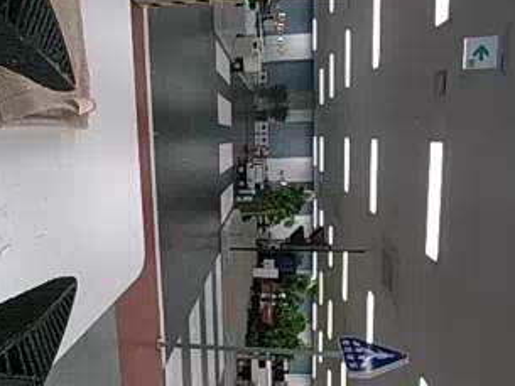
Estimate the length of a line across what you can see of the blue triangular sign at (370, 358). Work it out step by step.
Actual size ≈ 49.1 cm
Endpoints: (343, 358), (407, 358)
Size in pixels = 407 - 343 = 64 px
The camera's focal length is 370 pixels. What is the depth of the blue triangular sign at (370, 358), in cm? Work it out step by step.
Distance from the camera = focal length · actual size / size in pixels = 370 · 49.1 / 64 = 283.9 cm
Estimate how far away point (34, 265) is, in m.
0.348
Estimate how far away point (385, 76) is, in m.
5.623
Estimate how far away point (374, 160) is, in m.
6.187
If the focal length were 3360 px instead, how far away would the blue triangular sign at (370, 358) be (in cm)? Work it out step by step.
Distance from the camera = focal length · actual size / size in pixels = 3360 · 49.1 / 64 = 2577.8 cm
